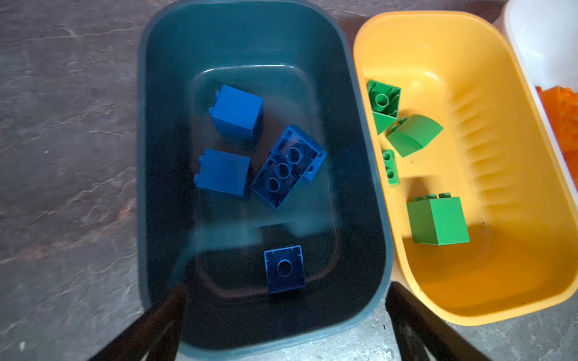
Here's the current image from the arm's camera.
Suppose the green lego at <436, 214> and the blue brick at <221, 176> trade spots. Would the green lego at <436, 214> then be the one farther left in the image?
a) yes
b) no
a) yes
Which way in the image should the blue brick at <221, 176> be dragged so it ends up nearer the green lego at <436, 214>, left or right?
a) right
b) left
a) right
